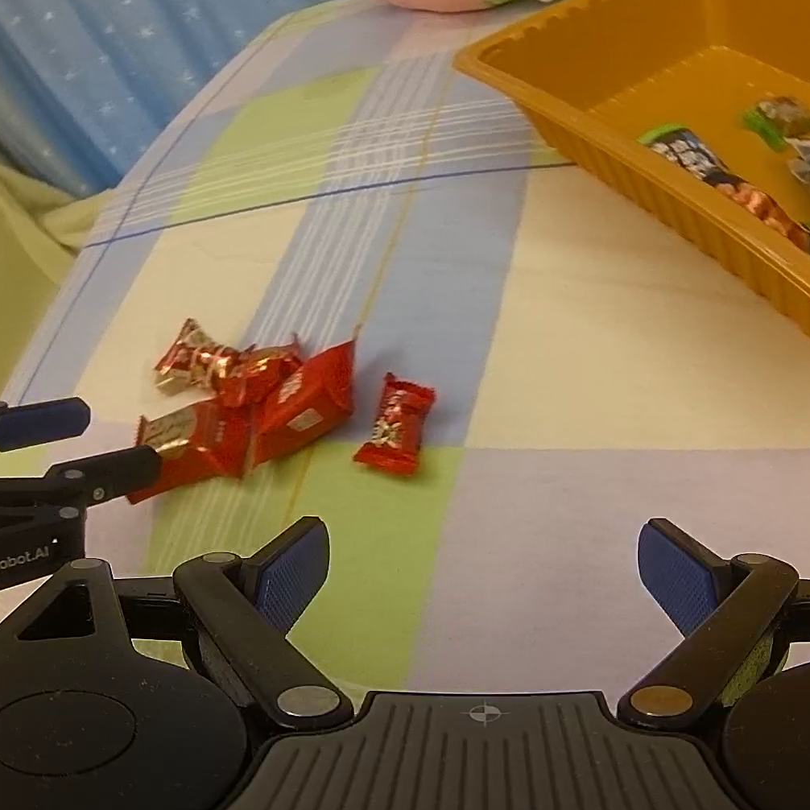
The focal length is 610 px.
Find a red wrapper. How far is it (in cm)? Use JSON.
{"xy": [394, 445], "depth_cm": 23.2}
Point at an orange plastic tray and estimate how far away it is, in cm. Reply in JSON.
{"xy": [688, 39], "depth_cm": 33.4}
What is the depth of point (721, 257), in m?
0.240
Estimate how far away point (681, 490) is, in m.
0.203
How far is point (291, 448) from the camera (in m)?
0.251
